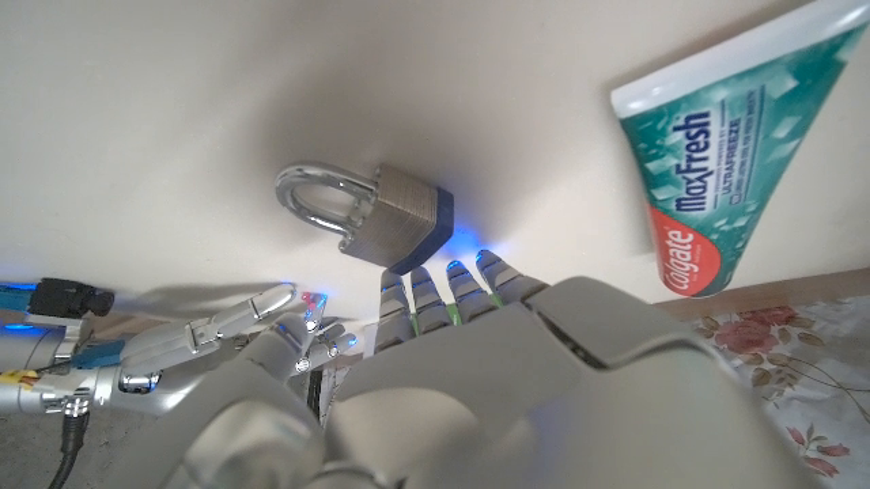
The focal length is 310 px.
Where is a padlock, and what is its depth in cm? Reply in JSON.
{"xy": [367, 218], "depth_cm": 12.0}
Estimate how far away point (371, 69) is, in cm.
8.8
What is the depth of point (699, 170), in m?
0.106
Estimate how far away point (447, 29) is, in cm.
7.9
